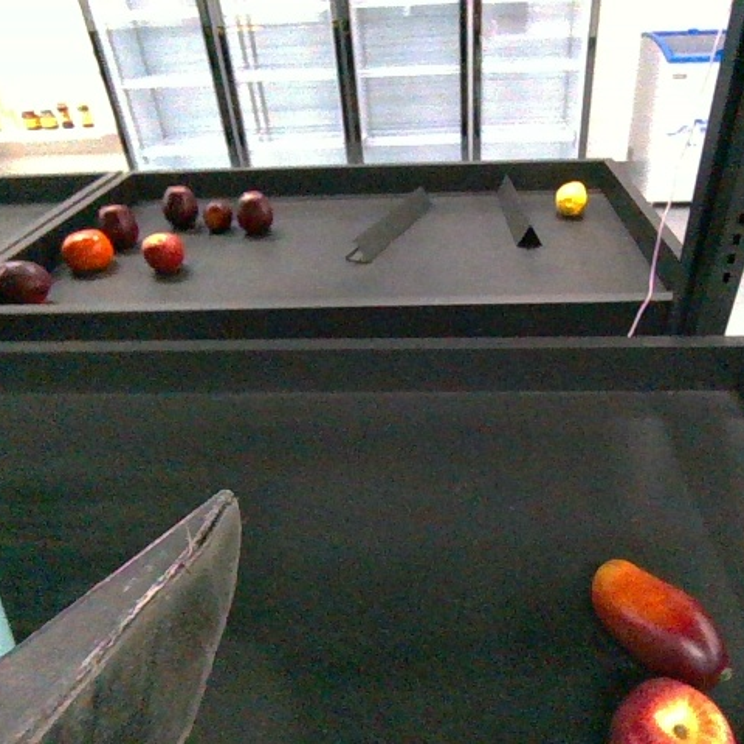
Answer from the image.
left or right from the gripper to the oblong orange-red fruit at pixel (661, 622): right
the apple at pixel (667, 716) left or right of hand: right
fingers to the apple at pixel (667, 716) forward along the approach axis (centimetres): 15.9
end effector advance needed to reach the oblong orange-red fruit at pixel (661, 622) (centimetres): 24.0
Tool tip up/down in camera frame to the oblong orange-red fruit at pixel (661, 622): down
